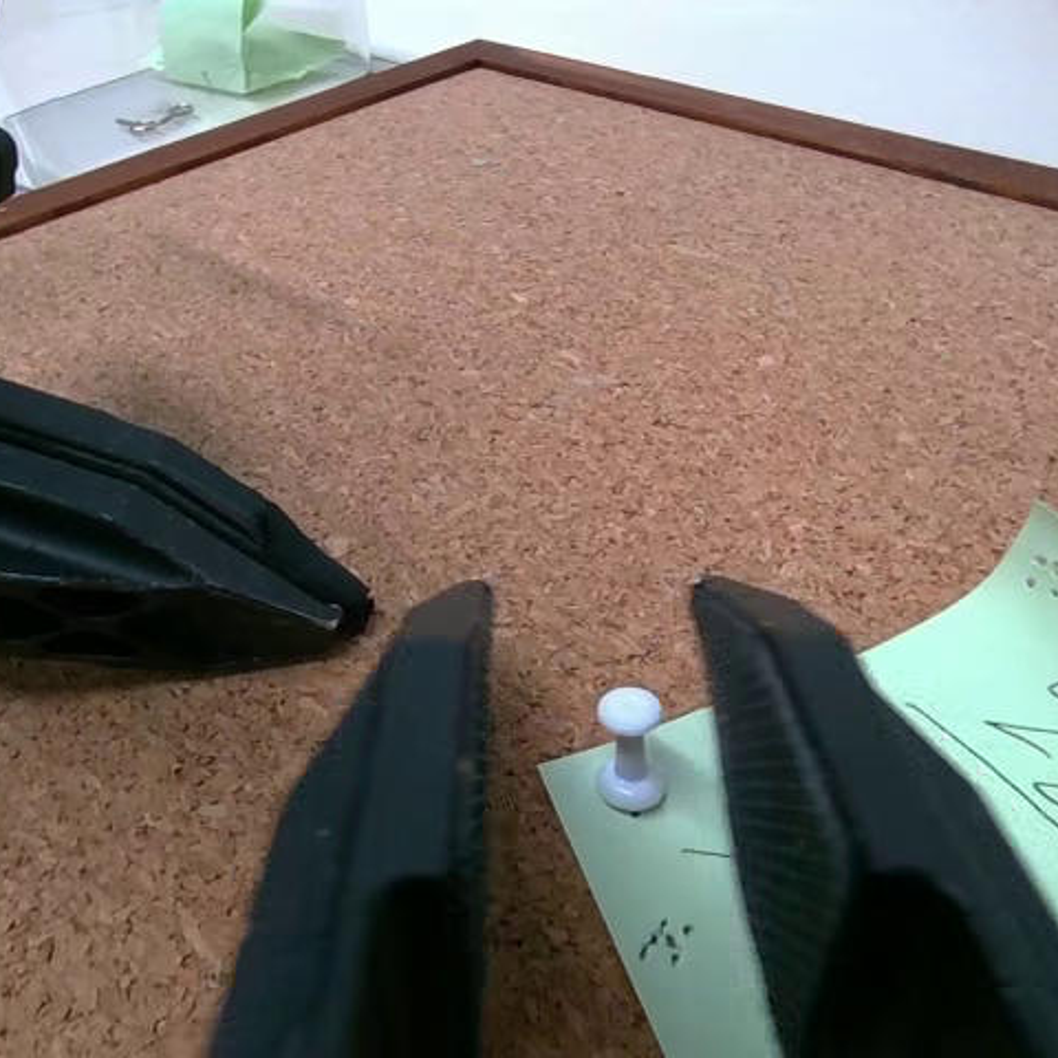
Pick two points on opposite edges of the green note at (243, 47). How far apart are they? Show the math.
Real size: about 6.9 cm
Edges: (162, 47), (344, 47)
Apparent size = 344 - 162 = 182 px
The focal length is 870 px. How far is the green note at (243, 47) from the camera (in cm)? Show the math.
Distance from the camera = focal length * real size / apparent size = 870 * 6.9 / 182 = 33.0 cm
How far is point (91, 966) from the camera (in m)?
0.09
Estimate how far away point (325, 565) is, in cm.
11.6
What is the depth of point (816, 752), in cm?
6.6
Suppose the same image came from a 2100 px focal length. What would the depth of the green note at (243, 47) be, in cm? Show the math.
Distance from the camera = focal length * real size / apparent size = 2100 * 6.9 / 182 = 79.6 cm
